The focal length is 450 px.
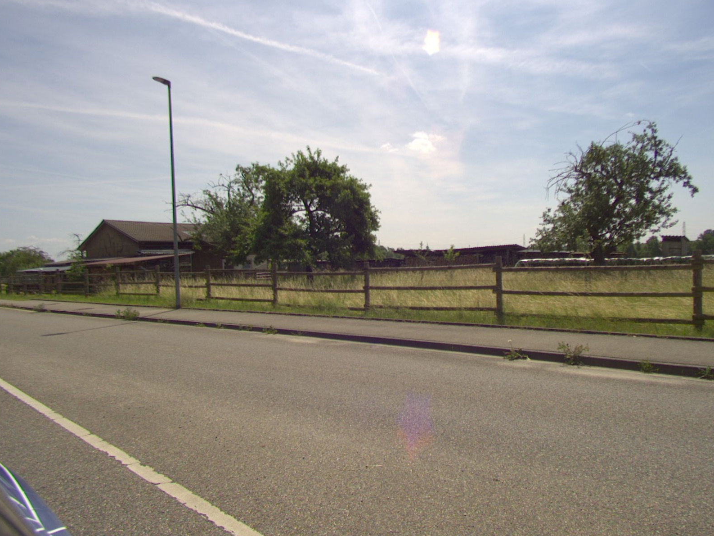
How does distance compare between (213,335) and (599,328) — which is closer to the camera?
(599,328)

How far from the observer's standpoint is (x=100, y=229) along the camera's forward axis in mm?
47845

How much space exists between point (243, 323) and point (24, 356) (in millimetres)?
4758

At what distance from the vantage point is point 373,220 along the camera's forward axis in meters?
26.7

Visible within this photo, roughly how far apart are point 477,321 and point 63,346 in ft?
29.7

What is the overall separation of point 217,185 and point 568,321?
99.2ft

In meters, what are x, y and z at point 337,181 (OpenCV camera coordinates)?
(-1.09, -4.75, 25.41)

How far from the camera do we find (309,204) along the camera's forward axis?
90.0ft

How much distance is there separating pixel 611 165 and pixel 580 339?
19289 mm

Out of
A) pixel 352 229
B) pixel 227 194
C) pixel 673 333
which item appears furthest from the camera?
pixel 227 194

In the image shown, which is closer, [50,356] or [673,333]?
[673,333]

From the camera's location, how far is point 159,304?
17.8 m

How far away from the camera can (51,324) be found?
591 inches

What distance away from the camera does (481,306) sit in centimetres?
1052

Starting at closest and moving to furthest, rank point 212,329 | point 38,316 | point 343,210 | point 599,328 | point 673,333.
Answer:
point 673,333 → point 599,328 → point 212,329 → point 38,316 → point 343,210

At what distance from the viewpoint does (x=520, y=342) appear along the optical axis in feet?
26.0

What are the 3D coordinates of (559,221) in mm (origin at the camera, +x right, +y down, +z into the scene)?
(12362, -2772, 26909)

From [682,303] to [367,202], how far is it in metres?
17.4

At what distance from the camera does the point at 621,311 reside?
8894mm

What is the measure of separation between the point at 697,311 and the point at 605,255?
1718 centimetres

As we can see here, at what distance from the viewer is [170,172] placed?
16.6m

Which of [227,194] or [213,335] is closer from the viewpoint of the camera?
[213,335]

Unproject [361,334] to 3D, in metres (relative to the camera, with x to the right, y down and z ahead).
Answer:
(0.10, 1.39, 9.59)
